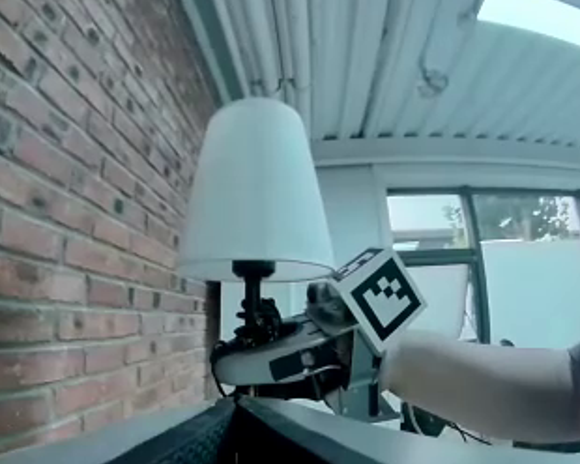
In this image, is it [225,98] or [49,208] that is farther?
[225,98]

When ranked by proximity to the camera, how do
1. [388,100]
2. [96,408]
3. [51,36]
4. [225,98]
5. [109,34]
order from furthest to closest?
[388,100] → [225,98] → [109,34] → [96,408] → [51,36]

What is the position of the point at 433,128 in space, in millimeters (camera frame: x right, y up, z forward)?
(1272, 913, 2420)

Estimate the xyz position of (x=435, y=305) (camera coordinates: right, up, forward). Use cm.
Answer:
(134.9, -64.9, 251.2)

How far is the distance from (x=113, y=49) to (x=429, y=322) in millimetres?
2840

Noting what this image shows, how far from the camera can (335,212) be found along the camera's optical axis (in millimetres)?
2452

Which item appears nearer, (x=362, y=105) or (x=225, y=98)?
(x=225, y=98)

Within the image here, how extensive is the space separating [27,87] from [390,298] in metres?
0.513

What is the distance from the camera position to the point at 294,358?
8.79 inches

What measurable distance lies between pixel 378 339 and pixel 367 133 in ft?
8.289

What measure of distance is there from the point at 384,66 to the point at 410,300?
6.486 feet

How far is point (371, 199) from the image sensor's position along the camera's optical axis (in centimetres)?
250.2

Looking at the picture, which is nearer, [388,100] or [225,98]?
[225,98]

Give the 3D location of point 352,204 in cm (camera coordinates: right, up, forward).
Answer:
(53.9, 23.4, 248.0)

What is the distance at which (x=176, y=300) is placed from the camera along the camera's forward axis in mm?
745

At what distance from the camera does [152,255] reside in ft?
2.047

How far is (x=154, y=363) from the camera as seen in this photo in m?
0.583

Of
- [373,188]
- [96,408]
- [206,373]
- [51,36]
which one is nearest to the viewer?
[51,36]

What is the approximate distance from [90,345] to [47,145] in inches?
13.14

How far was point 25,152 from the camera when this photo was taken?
10.80 inches

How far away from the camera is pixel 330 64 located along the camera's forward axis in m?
1.739

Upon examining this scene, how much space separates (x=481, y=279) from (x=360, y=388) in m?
2.870

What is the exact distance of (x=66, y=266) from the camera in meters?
0.344
